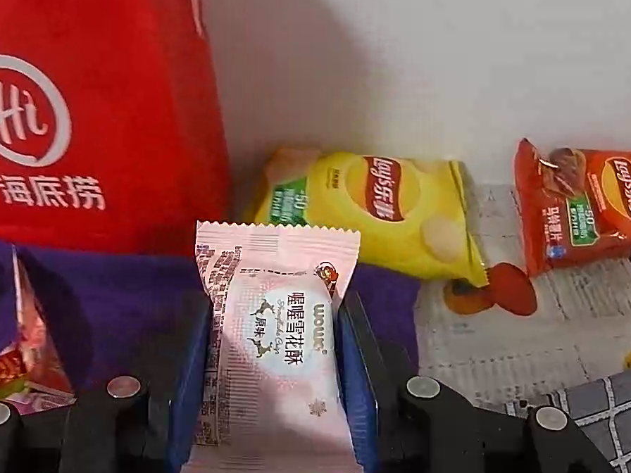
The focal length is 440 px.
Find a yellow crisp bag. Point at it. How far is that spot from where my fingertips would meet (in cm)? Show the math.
Where the fingertips would meet: pixel (277, 315), depth ≈ 12.9 cm
Yellow crisp bag: pixel (407, 206), depth ≈ 31.9 cm
Ahead = object depth - fingertip depth = 31.9 - 12.9 = 19.0 cm
Right of the fingertips ≈ 10.0 cm
Down from the fingertips ≈ -2.8 cm
Straight-line distance = sqrt(ahead^2 + right^2 + down^2) = sqrt(19.0^2 + 10.0^2 + (-2.8)^2) = 21.7 cm
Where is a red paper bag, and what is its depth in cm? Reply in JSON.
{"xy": [44, 51], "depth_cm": 20.4}
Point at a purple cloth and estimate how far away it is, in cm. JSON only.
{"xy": [102, 305], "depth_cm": 30.3}
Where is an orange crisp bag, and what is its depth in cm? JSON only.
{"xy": [587, 206], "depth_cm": 30.4}
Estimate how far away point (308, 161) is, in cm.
34.9
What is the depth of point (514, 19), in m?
0.282
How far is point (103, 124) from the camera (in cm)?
23.6
